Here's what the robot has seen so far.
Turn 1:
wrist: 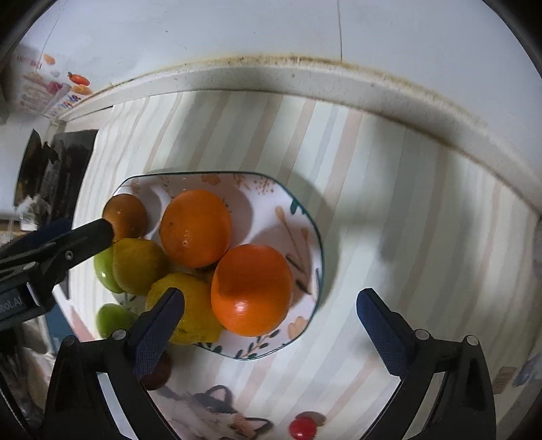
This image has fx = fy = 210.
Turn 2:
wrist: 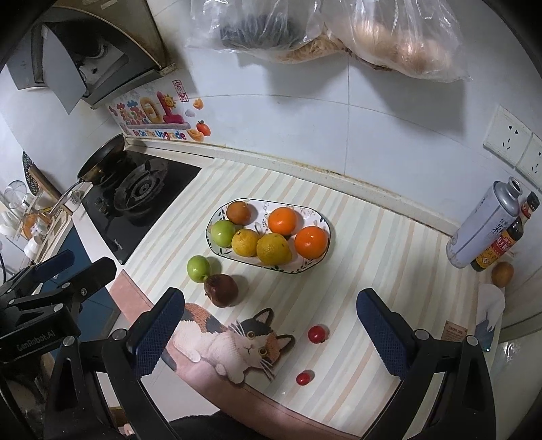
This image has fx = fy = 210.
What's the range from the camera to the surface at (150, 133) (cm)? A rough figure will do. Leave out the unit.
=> 75
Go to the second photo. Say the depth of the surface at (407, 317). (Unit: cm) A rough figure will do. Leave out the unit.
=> 30
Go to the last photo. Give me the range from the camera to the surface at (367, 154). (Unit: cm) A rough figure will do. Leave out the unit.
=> 37
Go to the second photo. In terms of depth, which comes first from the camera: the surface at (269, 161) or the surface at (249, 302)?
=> surface at (249, 302)
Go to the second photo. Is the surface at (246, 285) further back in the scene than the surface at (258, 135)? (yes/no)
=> No.
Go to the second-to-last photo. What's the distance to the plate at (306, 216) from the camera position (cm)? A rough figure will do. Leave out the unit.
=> 14
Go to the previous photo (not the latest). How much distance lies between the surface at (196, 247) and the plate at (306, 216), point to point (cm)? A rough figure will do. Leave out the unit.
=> 8
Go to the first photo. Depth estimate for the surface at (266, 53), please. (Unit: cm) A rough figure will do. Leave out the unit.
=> 14
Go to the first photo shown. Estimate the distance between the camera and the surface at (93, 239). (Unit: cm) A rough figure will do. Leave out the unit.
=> 8
